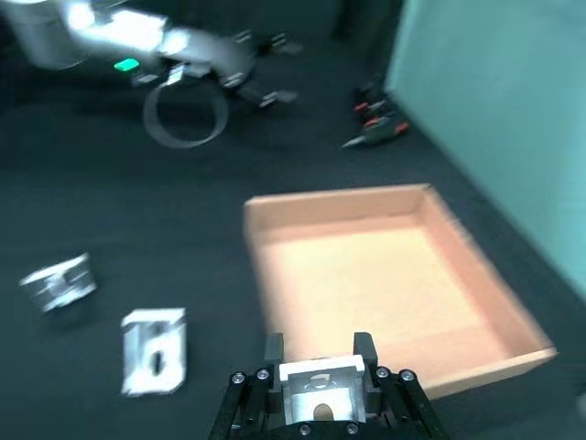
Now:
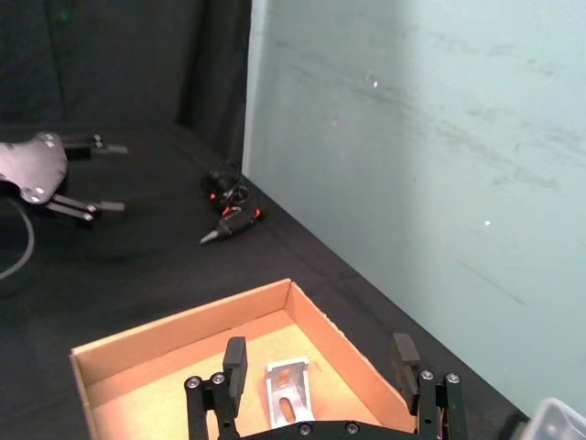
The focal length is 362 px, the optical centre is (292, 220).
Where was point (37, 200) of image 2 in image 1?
[231, 84]
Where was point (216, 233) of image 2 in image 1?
[361, 139]
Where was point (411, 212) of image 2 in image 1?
[575, 154]
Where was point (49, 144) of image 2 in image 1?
[239, 41]
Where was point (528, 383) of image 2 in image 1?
out of view
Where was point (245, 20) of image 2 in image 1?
out of view
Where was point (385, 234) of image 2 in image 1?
[534, 175]
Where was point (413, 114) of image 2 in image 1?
out of view
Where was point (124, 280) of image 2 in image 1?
[281, 165]
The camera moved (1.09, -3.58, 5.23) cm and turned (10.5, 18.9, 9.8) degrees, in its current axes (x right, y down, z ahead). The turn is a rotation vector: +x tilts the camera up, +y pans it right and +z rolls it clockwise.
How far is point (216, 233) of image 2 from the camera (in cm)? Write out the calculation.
Match in image 1: (361, 139)
Lens distortion: small
Corrected for the turn = (361, 139) rotated by (-10.5, -18.9, -9.8) degrees = (232, 207)
Disparity in y = 207 − 233 = -26 px
Pixels from centre = 207 − 220 = -13 px
Depth = (focal length × move down − pixels from centre × move ahead) / disparity = (362 × (-3.58) − (-13) × 5.23) / (-26) = (-1295.96 − (-67.99)) / (-26) = -1227.97 / (-26) = 47.2 cm
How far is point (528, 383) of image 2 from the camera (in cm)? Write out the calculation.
Match in image 1: out of view, so can't triangulate
Estimated depth ≈ 60.0 cm
